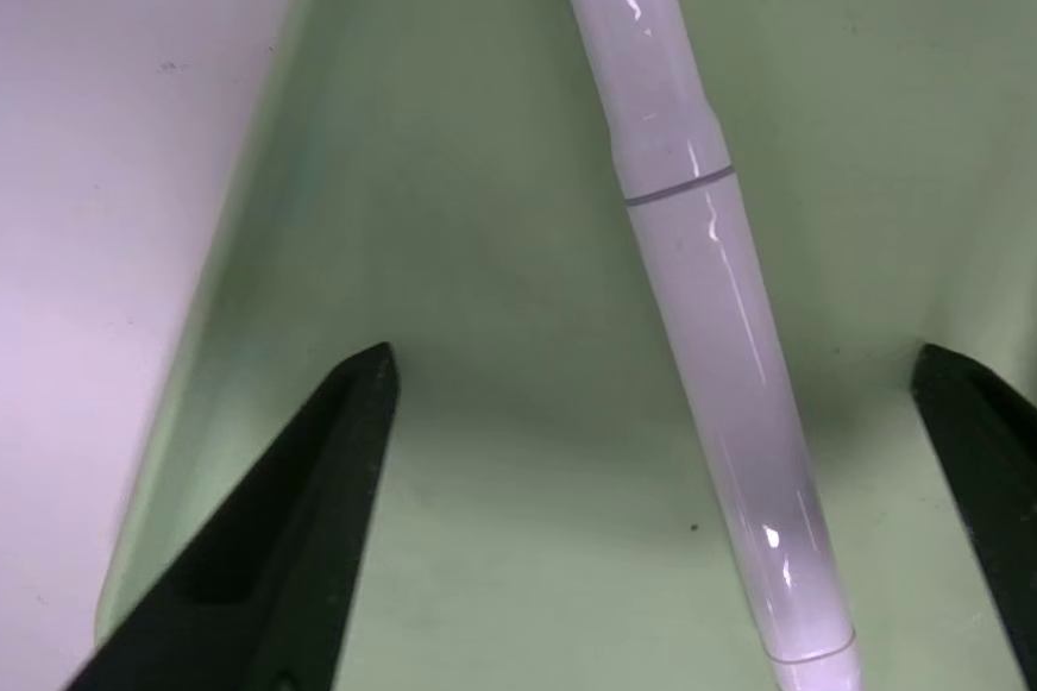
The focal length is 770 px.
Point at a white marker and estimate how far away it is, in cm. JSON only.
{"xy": [679, 182], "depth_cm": 10.9}
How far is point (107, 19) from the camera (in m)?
0.116
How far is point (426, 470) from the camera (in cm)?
13.6
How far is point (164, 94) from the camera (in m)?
0.120
